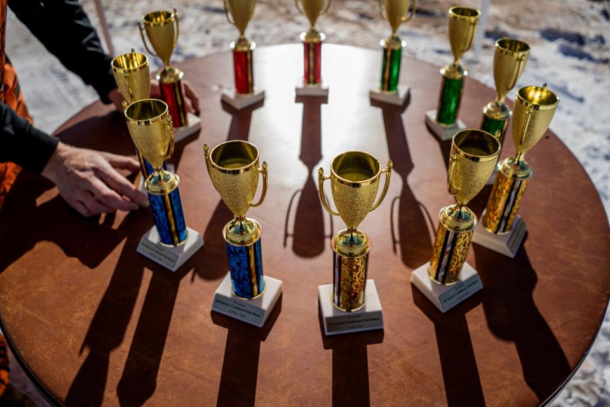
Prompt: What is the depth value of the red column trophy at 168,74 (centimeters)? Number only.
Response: 142.2

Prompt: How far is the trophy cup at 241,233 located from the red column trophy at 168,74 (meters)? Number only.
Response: 0.483

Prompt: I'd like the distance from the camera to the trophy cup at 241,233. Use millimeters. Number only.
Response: 1060

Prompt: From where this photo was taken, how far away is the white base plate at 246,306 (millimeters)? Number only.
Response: 1107

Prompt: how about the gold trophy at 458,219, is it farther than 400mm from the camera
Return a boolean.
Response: true

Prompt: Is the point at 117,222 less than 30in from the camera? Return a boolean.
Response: false

